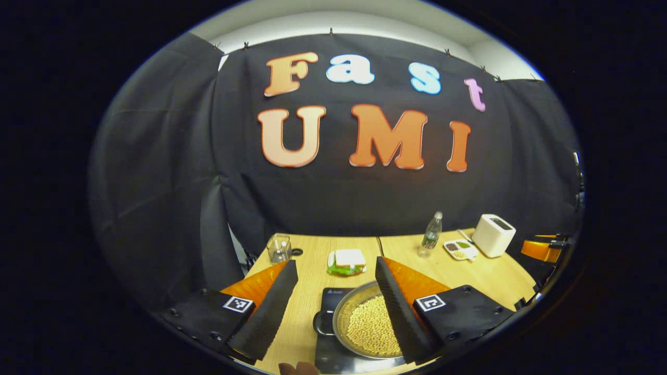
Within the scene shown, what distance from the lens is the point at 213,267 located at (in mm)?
593

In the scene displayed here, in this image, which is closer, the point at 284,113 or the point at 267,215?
the point at 284,113

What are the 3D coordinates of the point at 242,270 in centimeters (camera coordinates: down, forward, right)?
(57.3, 79.5, -56.5)

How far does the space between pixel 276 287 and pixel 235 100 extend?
3.127 ft

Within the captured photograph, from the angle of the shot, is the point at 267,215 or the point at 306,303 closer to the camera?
the point at 306,303

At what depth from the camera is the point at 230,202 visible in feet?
2.549

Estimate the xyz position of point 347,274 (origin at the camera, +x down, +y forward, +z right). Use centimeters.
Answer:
(33.1, 49.4, 4.5)

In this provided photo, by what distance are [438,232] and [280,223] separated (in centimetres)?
78.4

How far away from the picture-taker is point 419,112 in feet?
2.032

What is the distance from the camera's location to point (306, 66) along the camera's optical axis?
0.592m

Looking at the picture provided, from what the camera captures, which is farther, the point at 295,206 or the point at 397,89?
the point at 295,206

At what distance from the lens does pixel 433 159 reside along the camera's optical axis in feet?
2.221

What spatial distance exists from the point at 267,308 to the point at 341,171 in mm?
713

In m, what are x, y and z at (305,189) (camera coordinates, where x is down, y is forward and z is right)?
(0.004, 0.794, -0.139)

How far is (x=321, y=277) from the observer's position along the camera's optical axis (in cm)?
49.0

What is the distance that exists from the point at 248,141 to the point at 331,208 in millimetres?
571

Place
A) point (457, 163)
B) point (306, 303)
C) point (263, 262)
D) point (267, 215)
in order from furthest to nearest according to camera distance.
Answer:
point (267, 215)
point (457, 163)
point (263, 262)
point (306, 303)

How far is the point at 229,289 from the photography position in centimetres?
7.3

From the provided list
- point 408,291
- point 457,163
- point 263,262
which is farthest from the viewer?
point 457,163

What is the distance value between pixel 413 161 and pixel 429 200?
9.53 inches

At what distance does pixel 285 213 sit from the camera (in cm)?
85.0

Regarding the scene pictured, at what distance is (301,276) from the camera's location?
490 mm

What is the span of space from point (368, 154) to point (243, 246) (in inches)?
37.12
